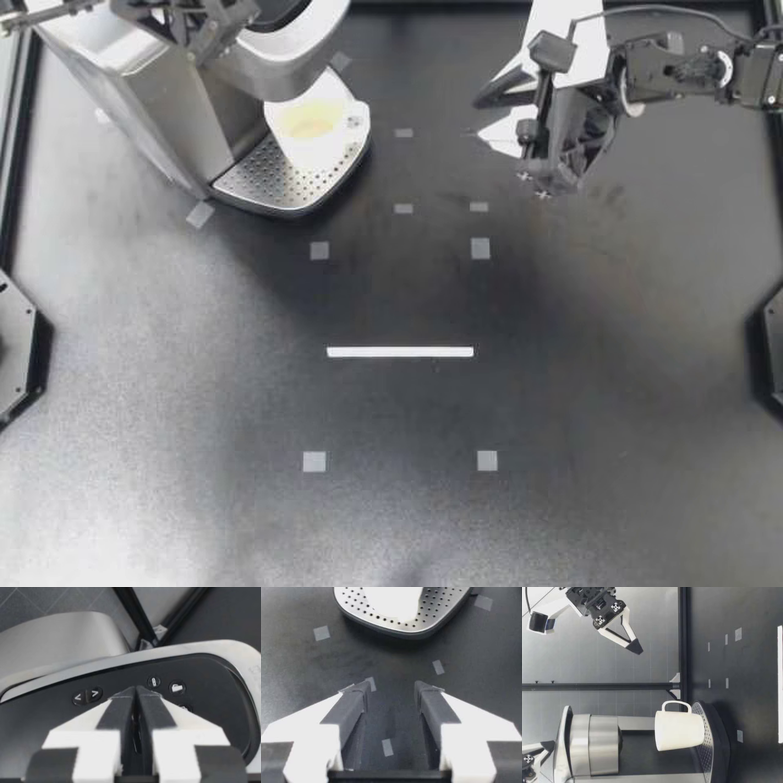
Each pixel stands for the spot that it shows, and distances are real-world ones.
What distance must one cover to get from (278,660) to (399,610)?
0.172 meters

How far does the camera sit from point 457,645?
1.126 ft

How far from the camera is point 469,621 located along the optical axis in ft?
1.157

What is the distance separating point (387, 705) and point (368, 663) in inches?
2.44

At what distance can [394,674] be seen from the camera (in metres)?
0.334

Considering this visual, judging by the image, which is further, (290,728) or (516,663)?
(516,663)

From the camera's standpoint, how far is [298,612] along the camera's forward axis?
0.365 m

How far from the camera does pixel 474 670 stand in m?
0.332

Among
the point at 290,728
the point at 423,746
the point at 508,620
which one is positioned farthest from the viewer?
the point at 508,620

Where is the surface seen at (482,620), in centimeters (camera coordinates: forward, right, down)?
(35.2, 12.5, -9.3)

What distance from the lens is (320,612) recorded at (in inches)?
14.32

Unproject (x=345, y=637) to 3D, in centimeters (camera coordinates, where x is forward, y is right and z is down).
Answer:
(35.2, -6.0, -6.9)

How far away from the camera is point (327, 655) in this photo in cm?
34.4

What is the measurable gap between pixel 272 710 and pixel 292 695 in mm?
29

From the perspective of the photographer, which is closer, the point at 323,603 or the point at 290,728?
the point at 290,728

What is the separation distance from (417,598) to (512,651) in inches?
5.73

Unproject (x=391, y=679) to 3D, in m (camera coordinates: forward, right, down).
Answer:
(0.332, 0.002, -0.011)

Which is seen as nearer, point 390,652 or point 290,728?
point 290,728

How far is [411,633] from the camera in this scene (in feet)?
1.034

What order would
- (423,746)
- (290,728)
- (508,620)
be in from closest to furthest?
(290,728) → (423,746) → (508,620)

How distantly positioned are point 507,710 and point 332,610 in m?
0.267

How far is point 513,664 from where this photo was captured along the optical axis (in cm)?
33.2

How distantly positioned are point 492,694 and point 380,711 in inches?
5.56
